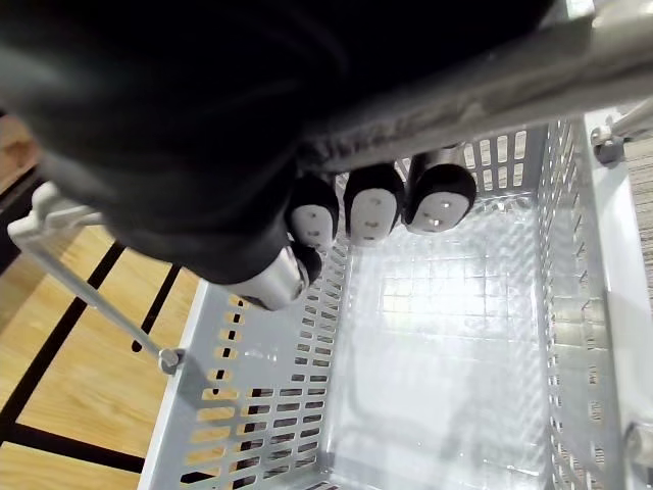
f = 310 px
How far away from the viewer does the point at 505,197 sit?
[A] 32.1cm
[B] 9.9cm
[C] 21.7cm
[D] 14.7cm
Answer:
[A] 32.1cm
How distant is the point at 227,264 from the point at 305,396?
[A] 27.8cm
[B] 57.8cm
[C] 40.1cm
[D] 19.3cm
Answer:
[A] 27.8cm
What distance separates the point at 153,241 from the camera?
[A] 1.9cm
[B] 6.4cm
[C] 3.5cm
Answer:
[B] 6.4cm
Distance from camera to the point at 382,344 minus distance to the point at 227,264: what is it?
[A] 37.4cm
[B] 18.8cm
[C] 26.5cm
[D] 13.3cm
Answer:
[C] 26.5cm
